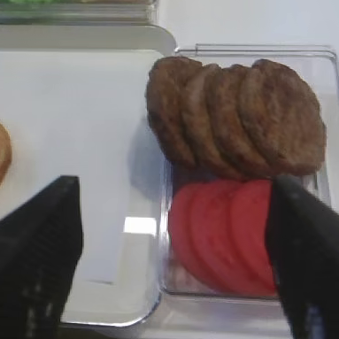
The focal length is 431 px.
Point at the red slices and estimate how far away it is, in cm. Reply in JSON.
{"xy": [221, 231], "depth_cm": 28.9}
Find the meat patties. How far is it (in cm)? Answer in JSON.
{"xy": [243, 117], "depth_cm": 31.2}
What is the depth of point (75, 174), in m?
0.361
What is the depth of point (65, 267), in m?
0.107
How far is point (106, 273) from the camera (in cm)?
32.1
